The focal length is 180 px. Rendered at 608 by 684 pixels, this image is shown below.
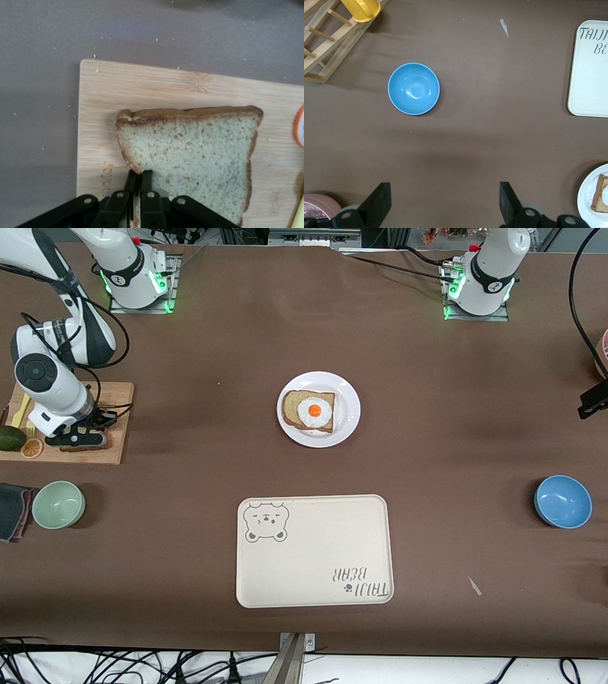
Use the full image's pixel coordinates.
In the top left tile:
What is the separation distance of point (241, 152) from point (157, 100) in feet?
0.307

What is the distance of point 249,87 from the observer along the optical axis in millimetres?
166

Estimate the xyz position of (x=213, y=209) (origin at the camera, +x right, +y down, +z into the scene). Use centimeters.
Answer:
(6.1, 9.5, 18.3)

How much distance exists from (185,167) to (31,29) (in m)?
0.171

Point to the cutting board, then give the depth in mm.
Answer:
(143,85), 151 mm

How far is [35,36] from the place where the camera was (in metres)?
0.143

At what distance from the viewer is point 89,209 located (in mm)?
104

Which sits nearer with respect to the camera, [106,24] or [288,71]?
[106,24]

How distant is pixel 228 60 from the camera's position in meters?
0.172

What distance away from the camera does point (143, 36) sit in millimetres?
156

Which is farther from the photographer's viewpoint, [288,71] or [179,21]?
[288,71]

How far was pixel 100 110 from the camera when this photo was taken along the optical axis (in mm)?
150

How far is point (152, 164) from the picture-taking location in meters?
0.161

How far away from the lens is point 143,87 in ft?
0.497

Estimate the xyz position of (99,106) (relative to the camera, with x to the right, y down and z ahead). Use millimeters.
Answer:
(-43, -7, 149)

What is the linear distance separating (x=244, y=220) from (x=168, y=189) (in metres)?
0.103

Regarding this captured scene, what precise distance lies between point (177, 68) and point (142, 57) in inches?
1.27
